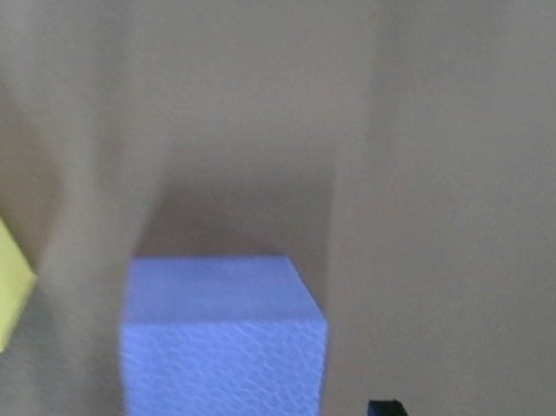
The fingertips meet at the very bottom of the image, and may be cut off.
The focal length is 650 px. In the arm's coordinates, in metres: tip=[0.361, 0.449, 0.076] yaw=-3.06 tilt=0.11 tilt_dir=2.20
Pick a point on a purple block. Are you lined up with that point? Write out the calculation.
Purple block: pixel (222, 379)
Spot straight below the gripper: (175, 368)
Error right in the picture ~ 0.014 m
Error up in the picture ~ -0.004 m
Picture right, in the arm's axes = (cos(yaw), sin(yaw)) = (cos(-3.06), sin(-3.06)) = (-0.997, -0.082)
Picture up, in the arm's axes = (-sin(yaw), cos(yaw)) = (0.082, -0.997)
Move = error right * picture right + error up * picture up = 0.014 * (-0.997, -0.082) + (-0.004) * (0.082, -0.997) = (-0.014, 0.003) m
Goal = tip + move = (0.361, 0.449) + (-0.014, 0.003) = (0.347, 0.452) m
Length of the move = sqrt((-0.014)**2 + 0.003**2) = 0.014 m
Lined up (within 0.02 m)? 0.014 < 0.02, so yes
